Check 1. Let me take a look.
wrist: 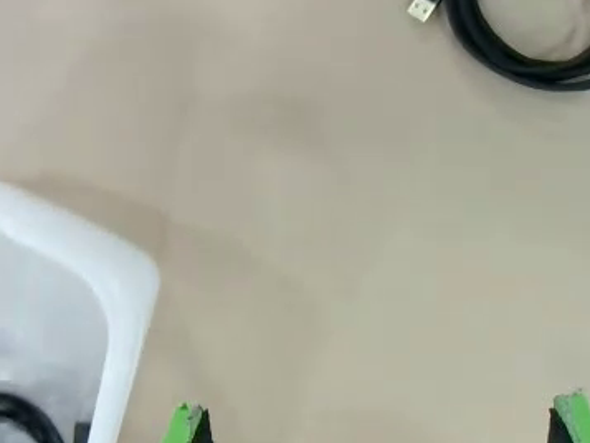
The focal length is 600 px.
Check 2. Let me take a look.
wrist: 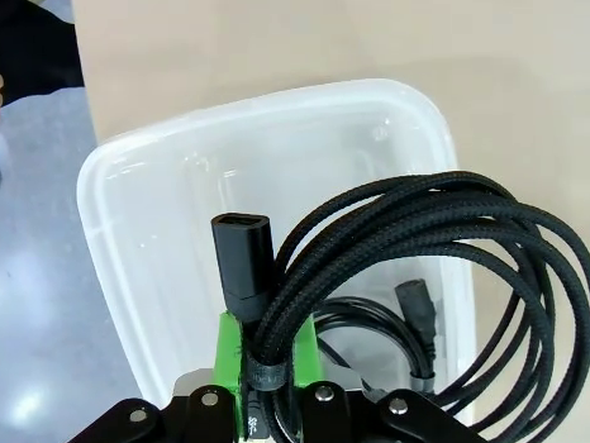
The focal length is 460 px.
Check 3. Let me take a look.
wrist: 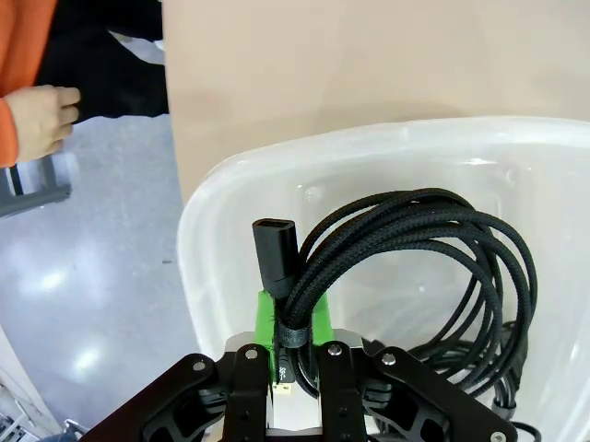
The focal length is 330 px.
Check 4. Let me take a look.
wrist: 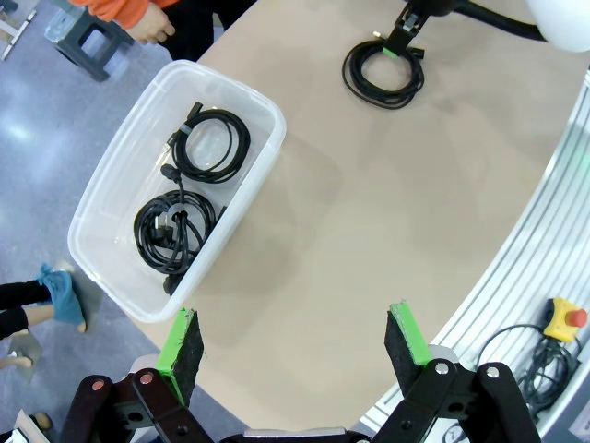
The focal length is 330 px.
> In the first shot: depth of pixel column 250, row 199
378 millimetres
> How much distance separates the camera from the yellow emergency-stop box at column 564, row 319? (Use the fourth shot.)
502 millimetres
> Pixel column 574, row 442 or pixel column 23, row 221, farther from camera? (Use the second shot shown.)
pixel column 23, row 221
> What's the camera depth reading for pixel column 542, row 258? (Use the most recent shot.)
574 millimetres
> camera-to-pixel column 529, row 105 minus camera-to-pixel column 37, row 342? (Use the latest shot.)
-1089 millimetres
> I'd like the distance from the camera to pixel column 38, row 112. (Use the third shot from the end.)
1379 millimetres
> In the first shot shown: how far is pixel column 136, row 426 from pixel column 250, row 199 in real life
186 millimetres
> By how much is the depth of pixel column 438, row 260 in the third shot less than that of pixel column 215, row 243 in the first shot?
169 millimetres
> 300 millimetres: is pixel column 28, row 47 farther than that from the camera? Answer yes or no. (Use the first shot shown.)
yes
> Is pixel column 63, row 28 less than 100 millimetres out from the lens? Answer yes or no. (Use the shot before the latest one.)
no
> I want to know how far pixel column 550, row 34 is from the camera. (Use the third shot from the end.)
268 millimetres
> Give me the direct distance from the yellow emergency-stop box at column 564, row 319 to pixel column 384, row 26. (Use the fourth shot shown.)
664 millimetres
